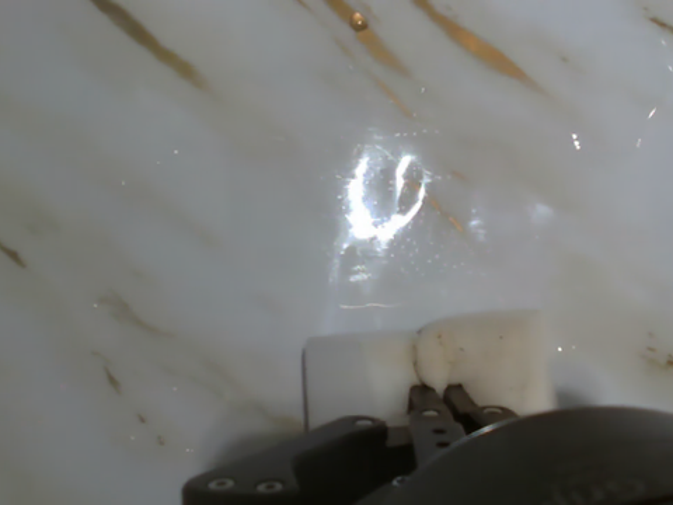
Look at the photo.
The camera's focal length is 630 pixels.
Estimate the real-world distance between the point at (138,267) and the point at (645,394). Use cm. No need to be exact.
approximately 19 cm
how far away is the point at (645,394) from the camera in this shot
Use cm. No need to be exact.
approximately 23 cm
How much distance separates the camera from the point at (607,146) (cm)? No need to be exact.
approximately 24 cm
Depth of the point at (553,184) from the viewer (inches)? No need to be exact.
approximately 9 in
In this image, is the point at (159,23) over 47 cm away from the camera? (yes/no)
no
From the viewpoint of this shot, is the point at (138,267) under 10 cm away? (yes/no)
no
